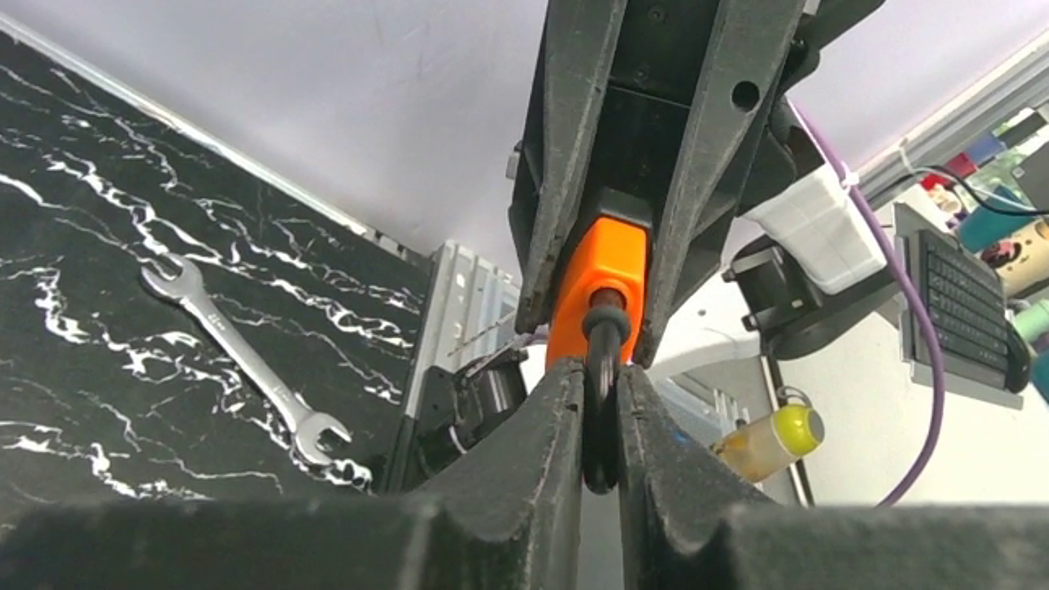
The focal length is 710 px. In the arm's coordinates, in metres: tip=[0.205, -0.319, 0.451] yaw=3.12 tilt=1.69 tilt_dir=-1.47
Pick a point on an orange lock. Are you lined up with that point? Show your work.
Orange lock: at (604, 270)
Spot straight below the gripper: (597, 373)
Offset right in the picture ≈ -0.005 m
Offset up in the picture ≈ 0.025 m
Picture right, in the arm's axes = (cos(yaw), sin(yaw)) = (cos(3.12), sin(3.12)) = (-1.000, 0.022)
Picture up, in the arm's axes = (-sin(yaw), cos(yaw)) = (-0.022, -1.000)
Move = offset right · picture right + offset up · picture up = -0.005 · (-1.000, 0.022) + 0.025 · (-0.022, -1.000) = (0.004, -0.025) m
Target = tip + move = (0.205, -0.319) + (0.004, -0.025) = (0.209, -0.344) m
Distance to move = √(0.004² + (-0.025)²) = 0.025 m
Lined up (within 0.02 m)? 0.025 ≥ 0.02, so no
